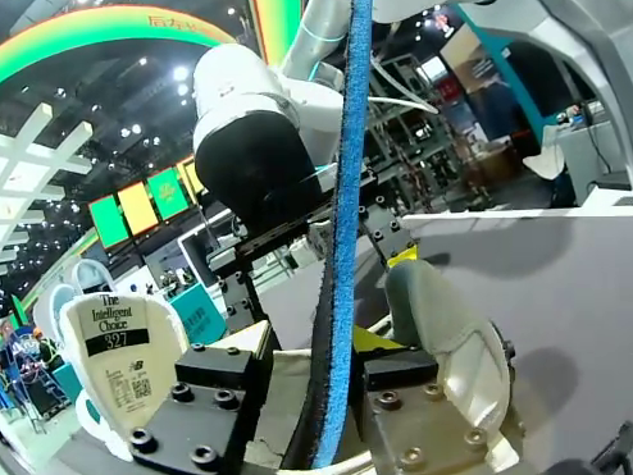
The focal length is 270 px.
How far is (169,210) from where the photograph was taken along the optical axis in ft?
20.26

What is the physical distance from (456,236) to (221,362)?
1.543ft

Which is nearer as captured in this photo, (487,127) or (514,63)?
(514,63)

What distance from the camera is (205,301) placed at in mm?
632

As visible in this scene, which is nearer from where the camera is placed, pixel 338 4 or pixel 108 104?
pixel 338 4

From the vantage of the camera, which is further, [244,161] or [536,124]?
[536,124]

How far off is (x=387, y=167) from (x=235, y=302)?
227.8cm

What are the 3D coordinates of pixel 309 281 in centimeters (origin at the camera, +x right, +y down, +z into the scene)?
(-2.0, 12.1, 74.8)

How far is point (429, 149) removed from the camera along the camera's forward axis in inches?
91.67

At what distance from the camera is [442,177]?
2593 mm

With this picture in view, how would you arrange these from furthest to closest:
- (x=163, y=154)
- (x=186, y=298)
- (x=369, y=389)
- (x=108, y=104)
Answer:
1. (x=163, y=154)
2. (x=108, y=104)
3. (x=186, y=298)
4. (x=369, y=389)

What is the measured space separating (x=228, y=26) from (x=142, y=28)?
7.196ft

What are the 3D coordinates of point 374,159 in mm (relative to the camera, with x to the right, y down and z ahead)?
(525, -702, 2339)

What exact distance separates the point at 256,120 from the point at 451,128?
9.191ft

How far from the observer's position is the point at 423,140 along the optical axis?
7.780ft

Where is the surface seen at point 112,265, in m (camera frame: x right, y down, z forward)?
(-5.300, 0.795, 5.566)

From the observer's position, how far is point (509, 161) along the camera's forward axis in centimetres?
286.2

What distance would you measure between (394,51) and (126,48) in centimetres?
620.5

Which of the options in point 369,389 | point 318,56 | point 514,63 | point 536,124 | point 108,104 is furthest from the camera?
point 108,104

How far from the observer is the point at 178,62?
13.015 feet

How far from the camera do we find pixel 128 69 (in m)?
3.42

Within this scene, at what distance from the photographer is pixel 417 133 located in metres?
2.39

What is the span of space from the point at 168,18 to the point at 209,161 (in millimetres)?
4992
